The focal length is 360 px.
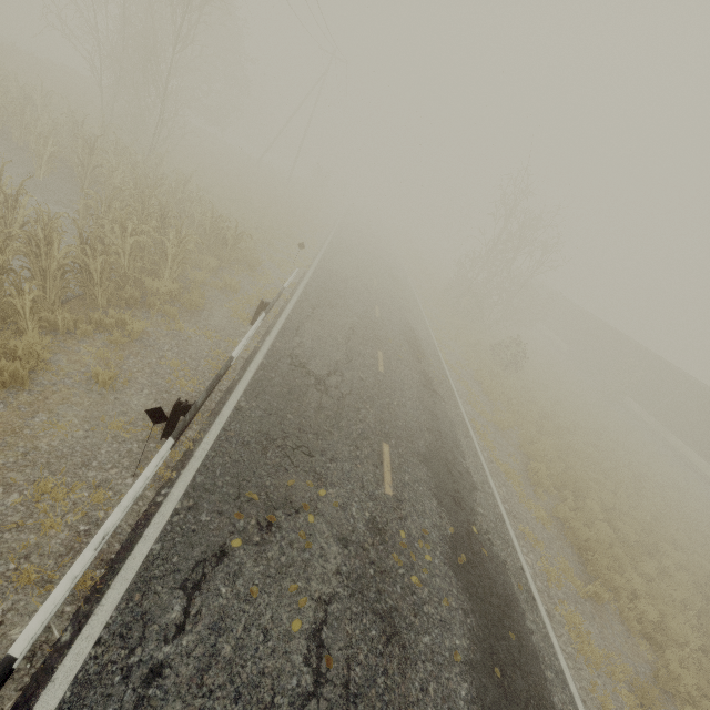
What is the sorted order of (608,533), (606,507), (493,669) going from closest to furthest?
(493,669)
(608,533)
(606,507)

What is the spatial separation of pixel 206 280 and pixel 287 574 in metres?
9.14

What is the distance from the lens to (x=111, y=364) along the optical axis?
6641 mm

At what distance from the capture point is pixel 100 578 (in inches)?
159

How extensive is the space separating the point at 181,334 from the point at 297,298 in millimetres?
5632

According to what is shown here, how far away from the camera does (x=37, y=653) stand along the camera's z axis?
3.38 m

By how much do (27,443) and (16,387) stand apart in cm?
111

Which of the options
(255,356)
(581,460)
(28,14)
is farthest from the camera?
(28,14)

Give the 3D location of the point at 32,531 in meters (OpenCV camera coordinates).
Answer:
(-3.73, 2.05, 4.11)

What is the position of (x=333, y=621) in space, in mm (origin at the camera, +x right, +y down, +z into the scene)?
(-289, 3567, 4746)

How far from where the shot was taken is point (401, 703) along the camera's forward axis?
438 centimetres

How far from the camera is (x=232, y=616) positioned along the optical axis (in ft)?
13.9

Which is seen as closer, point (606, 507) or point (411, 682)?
point (411, 682)

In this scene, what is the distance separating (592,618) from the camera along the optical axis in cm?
789

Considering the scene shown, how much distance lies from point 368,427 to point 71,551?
5944 millimetres

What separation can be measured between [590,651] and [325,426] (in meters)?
6.86

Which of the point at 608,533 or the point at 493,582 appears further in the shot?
the point at 608,533

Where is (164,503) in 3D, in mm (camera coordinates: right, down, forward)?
(-2667, 2076, 4977)

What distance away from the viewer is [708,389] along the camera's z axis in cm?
2470

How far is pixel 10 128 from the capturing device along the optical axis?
43.8 feet

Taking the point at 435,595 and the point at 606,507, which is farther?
the point at 606,507
